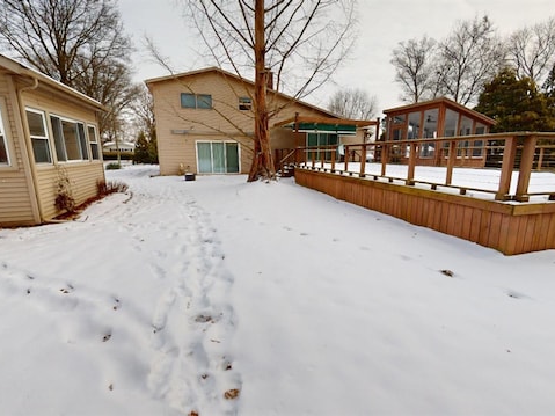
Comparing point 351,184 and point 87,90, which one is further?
point 87,90

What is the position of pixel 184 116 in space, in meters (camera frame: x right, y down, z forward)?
(-4.78, -4.79, 14.53)

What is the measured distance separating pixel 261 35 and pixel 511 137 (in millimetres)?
7938

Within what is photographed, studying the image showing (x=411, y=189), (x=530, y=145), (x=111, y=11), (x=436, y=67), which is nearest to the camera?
(x=530, y=145)

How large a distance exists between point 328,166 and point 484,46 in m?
21.6

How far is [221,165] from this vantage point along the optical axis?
15443 millimetres

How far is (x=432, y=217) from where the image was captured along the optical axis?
4.32 m

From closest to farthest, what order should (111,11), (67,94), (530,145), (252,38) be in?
(530,145), (67,94), (252,38), (111,11)

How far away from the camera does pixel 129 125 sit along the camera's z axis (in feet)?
113

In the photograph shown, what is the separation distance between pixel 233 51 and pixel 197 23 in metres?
1.29

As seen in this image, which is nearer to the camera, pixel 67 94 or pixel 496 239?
pixel 496 239

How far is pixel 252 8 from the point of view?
850 cm

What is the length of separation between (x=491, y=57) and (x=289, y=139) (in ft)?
61.1

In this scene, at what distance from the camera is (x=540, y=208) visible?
326 centimetres

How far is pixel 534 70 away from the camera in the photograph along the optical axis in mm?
21472

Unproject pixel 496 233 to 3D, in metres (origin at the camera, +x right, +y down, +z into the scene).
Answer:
(2.83, 0.33, 3.40)

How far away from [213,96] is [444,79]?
1980 cm

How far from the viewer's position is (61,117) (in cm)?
685

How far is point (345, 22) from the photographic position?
822 centimetres

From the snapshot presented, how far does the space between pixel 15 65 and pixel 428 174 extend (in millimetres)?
8829

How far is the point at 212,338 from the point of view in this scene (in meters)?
2.05

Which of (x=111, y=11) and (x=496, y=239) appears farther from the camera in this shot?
(x=111, y=11)

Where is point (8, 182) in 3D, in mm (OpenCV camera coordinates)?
(-5028, -483, 5391)
